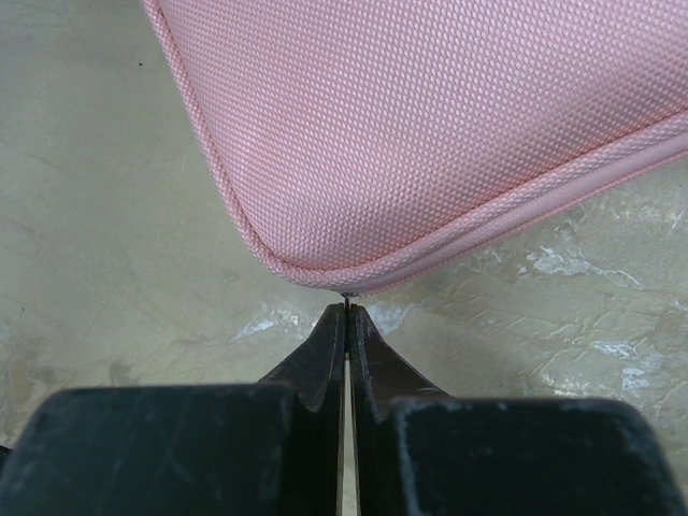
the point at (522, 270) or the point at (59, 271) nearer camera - The point at (522, 270).
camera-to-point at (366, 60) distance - 10 centimetres.
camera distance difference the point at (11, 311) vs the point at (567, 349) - 8 centimetres.
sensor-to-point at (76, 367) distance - 26 centimetres.
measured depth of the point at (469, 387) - 20 centimetres.
